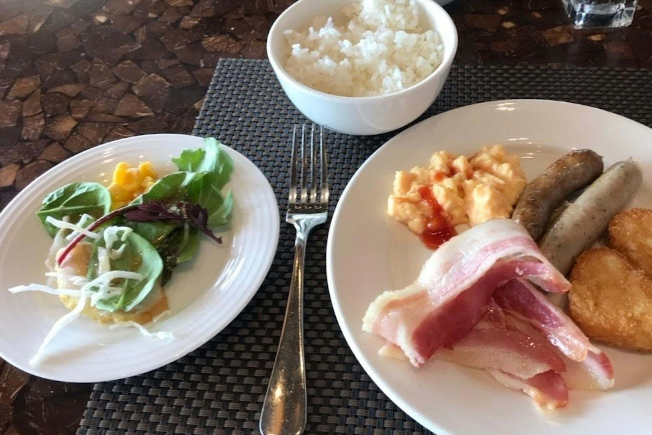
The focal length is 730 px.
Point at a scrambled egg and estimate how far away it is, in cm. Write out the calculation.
Position in the image: (458, 188)
Opposite edges: (388, 202), (524, 175)
Apparent size = √((524 - 388)² + (202 - 175)²) = 139 px
Actual size ≈ 8.5 cm
Distance = focal length · actual size / apparent size = 730 · 8.5 / 139 = 44.6 cm
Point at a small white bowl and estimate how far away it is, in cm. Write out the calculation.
Position in the image: (361, 106)
Opposite edges: (267, 49), (442, 84)
Apparent size = √((442 - 267)² + (84 - 49)²) = 178 px
Actual size ≈ 11.7 cm
Distance = focal length · actual size / apparent size = 730 · 11.7 / 178 = 48.0 cm
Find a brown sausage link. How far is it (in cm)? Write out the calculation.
Position in the image: (555, 188)
Opposite edges: (519, 222), (594, 151)
Apparent size = √((594 - 519)² + (222 - 151)²) = 103 px
Actual size ≈ 6.3 cm
Distance = focal length · actual size / apparent size = 730 · 6.3 / 103 = 44.7 cm
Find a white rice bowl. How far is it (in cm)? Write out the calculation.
Position in the image: (365, 48)
Opposite edges: (284, 64), (440, 35)
Apparent size = √((440 - 284)² + (64 - 35)²) = 159 px
Actual size ≈ 10.9 cm
Distance = focal length · actual size / apparent size = 730 · 10.9 / 159 = 50.0 cm
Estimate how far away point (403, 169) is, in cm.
47.0
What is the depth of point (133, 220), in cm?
42.3
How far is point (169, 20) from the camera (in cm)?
62.3
